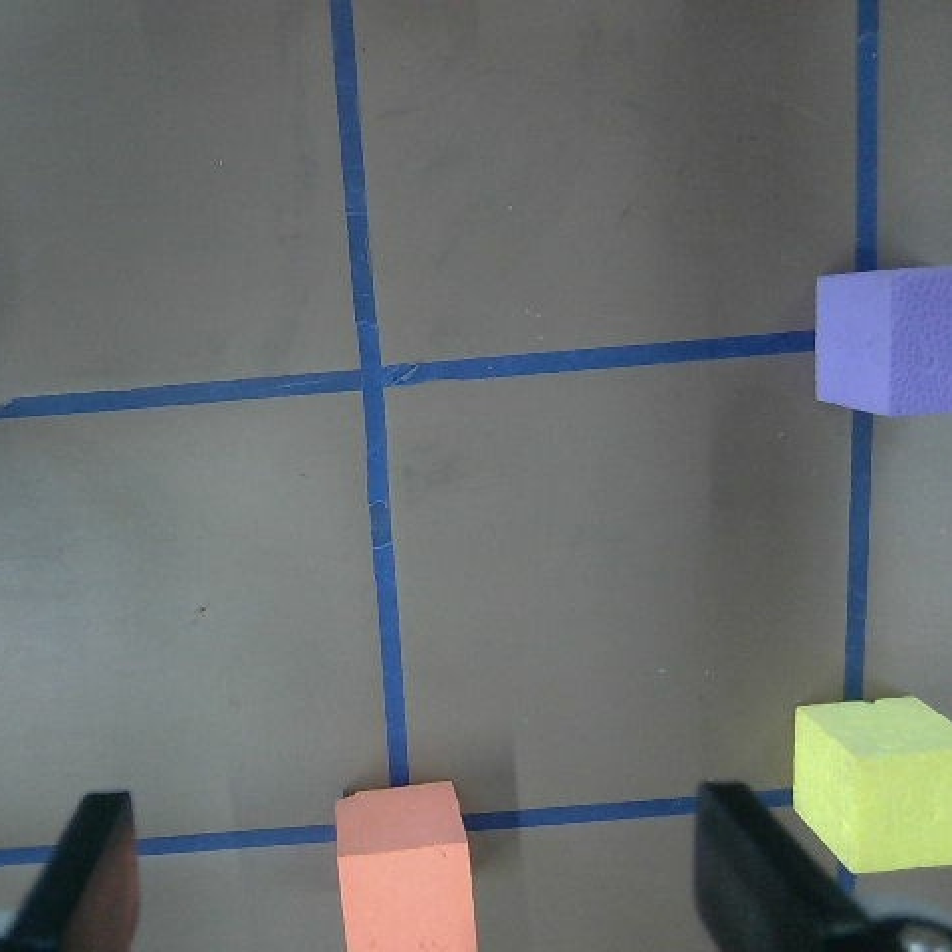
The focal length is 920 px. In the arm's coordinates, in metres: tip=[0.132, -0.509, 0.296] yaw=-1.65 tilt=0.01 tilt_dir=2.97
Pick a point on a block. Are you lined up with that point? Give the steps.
Block: pixel (885, 764)
Going straight down, the gripper lands at: (367, 520)
Error right in the image ≈ 0.232 m
Error up in the image ≈ -0.109 m
Image right, in the arm's axes = (cos(yaw), sin(yaw)) = (cos(-1.65), sin(-1.65)) = (-0.079, -0.997)
Image up, in the arm's axes = (-sin(yaw), cos(yaw)) = (0.997, -0.079)
Move = error right * image right + error up * image up = 0.232 * (-0.079, -0.997) + (-0.109) * (0.997, -0.079) = (-0.127, -0.223) m
Goal = tip + move = (0.132, -0.509) + (-0.127, -0.223) = (0.005, -0.732) m
Distance to move = sqrt((-0.127)^2 + (-0.223)^2) = 0.257 m
Lined up (within 0.02 m)? 0.257 >= 0.02, so no
